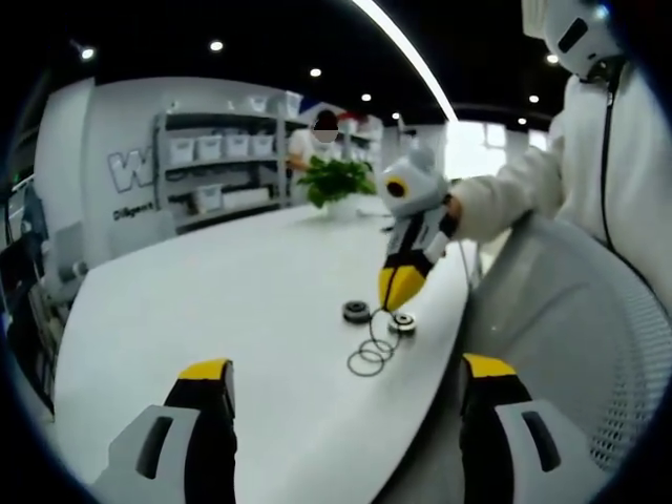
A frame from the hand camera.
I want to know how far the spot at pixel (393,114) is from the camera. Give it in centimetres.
about 462.0 centimetres
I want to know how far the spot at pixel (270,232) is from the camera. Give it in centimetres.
about 85.1 centimetres
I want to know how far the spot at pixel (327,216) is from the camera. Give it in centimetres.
about 112.5 centimetres
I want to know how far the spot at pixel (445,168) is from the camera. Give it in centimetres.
about 456.6 centimetres
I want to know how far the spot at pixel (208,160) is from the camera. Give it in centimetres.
about 174.4 centimetres
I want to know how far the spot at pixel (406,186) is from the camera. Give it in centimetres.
about 23.7 centimetres
